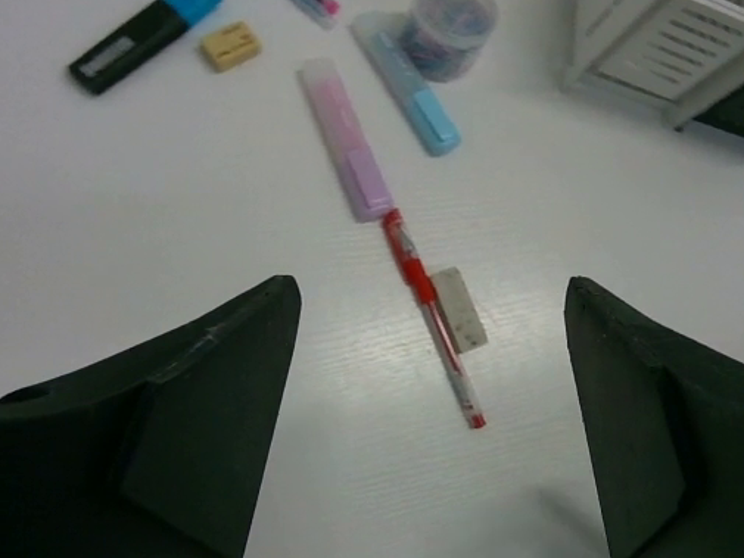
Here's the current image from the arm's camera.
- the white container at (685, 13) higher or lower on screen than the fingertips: Higher
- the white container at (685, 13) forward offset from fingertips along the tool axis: 26.0 centimeters
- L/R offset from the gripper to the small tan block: 13.8 centimeters to the left
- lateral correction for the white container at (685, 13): Right
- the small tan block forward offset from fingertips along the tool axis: 24.3 centimeters
